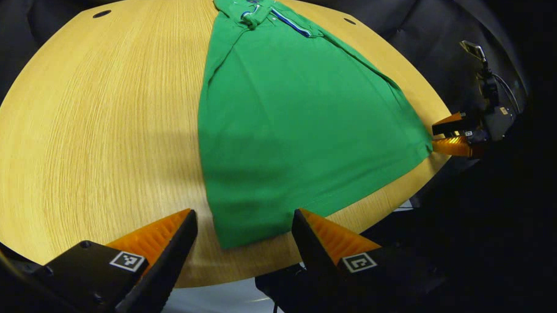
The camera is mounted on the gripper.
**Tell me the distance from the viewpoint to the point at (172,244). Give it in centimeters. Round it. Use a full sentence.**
Along the camera's viewing axis, the point at (172,244) is 9 cm out.

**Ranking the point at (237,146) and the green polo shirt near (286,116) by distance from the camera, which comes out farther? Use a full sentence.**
Checking the point at (237,146) against the green polo shirt near (286,116), the farther from the camera turns out to be the green polo shirt near (286,116).

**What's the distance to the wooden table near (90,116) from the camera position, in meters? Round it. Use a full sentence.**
From the viewpoint of this photo, the wooden table near (90,116) is 0.13 m away.

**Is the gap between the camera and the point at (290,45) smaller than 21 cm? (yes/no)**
No.

